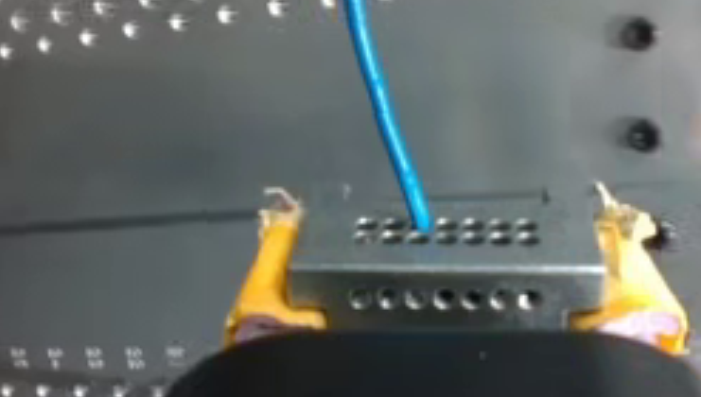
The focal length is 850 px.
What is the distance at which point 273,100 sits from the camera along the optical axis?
299 millimetres

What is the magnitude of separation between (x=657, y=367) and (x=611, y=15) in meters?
0.182

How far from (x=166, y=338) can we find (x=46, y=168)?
0.266ft

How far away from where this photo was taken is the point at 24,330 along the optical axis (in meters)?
0.375

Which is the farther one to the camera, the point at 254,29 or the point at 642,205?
the point at 254,29

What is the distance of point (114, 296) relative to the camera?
34.9cm

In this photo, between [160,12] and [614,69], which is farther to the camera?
[160,12]

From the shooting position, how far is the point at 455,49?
267mm

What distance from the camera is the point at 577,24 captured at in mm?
249

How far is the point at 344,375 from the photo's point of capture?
83 millimetres

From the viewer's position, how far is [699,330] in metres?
0.254

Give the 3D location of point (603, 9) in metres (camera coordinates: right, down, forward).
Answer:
(0.074, -0.056, 0.245)

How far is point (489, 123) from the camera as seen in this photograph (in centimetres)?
26.8

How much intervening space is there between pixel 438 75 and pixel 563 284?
0.171 meters

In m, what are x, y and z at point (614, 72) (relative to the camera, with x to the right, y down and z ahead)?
(0.078, -0.038, 0.248)

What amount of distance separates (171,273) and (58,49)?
9.3 cm

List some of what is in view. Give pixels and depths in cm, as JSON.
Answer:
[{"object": "grey connector", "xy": [441, 267], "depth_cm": 10.9}]

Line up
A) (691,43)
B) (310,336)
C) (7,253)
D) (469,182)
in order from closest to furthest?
(310,336), (691,43), (469,182), (7,253)
